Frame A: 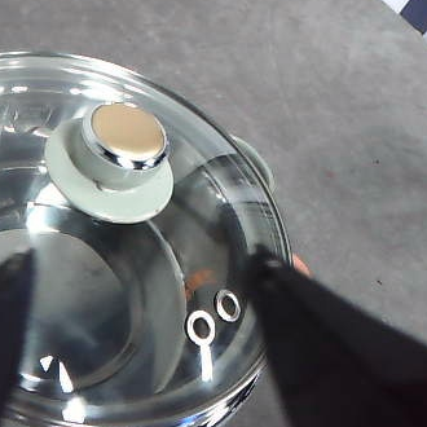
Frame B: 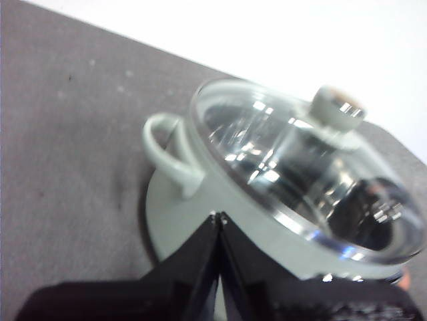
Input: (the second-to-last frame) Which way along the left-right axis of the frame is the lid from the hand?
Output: left
